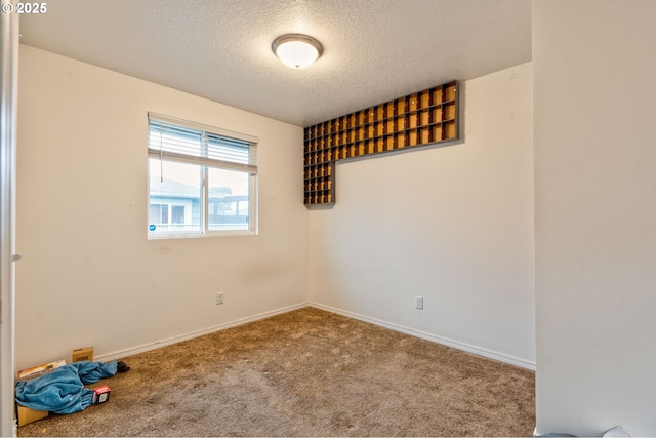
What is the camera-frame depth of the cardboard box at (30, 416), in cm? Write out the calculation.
Edges: (16, 414), (49, 414)
Physical size parallel to the image plane ~ 18.4 cm
Size in the image = 49 - 16 = 33 px
Focal length ~ 310 px
Depth = focal length * physical size / size in the image = 310 * 18.4 / 33 = 172.8 cm
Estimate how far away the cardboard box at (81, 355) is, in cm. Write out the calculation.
Edges: (71, 355), (93, 353)
Physical size parallel to the image plane ~ 16.9 cm
Size in the image = sqrt((93 - 71)**2 + (355 - 353)**2) = 22 px
Depth = focal length * physical size / size in the image = 310 * 16.9 / 22 = 238.1 cm
